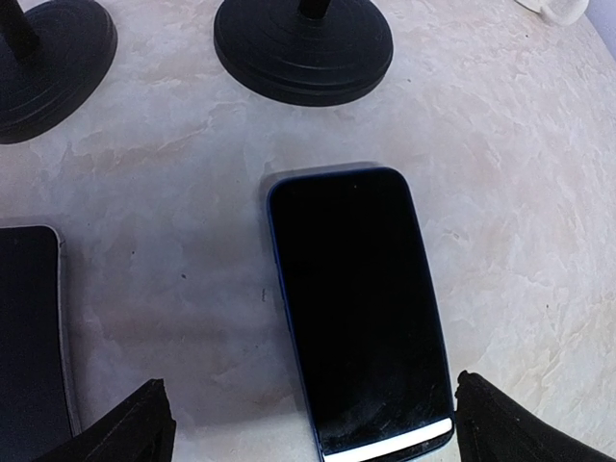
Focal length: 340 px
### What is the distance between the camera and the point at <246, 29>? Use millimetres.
166

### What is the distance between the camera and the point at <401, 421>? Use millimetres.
140

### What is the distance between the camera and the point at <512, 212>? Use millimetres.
190

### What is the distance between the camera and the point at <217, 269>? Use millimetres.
148

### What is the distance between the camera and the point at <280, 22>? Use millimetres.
169

